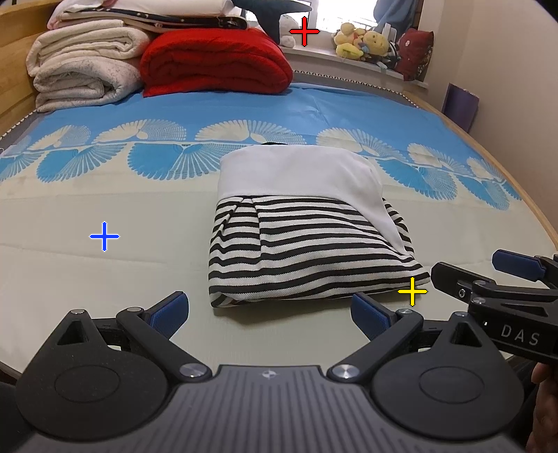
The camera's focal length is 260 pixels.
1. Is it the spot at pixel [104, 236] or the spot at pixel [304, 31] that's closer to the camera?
the spot at pixel [104, 236]
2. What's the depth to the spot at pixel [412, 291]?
33.1 centimetres
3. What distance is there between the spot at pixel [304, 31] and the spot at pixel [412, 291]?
201.8 centimetres
